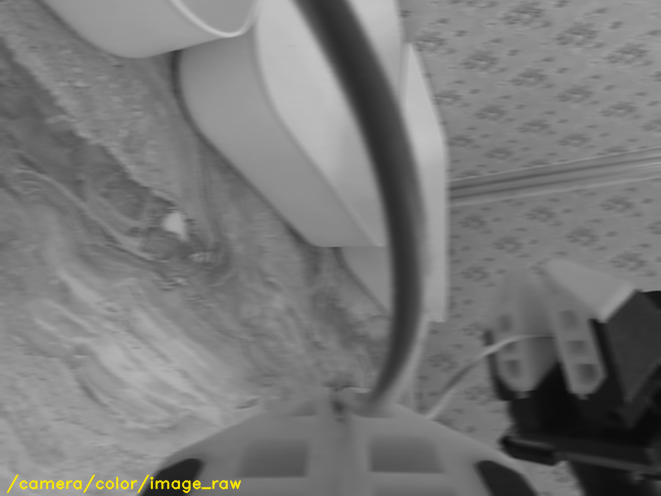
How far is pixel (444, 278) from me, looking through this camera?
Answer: About 67.2cm
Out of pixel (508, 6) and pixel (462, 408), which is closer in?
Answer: Pixel (508, 6)
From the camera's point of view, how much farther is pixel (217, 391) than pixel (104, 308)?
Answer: About 7.2cm
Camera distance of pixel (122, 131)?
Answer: About 25.6cm
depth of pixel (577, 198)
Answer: About 84.4cm
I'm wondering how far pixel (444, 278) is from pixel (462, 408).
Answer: About 26.0cm
